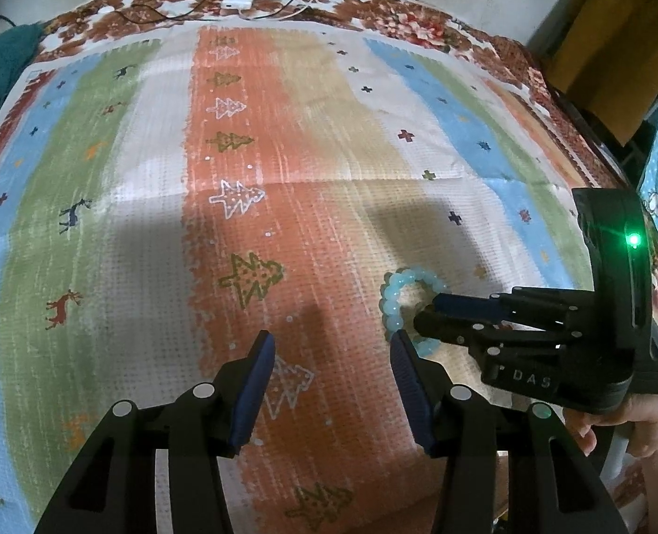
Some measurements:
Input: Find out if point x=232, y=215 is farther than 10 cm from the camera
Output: Yes
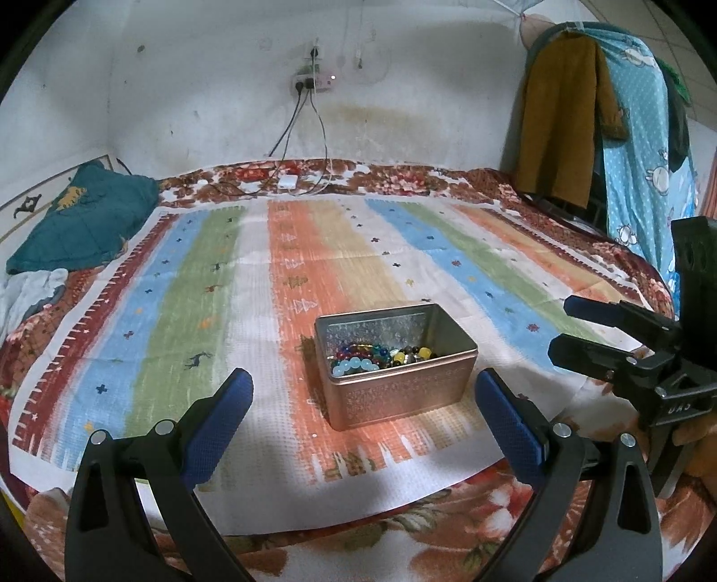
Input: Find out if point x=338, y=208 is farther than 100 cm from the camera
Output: No
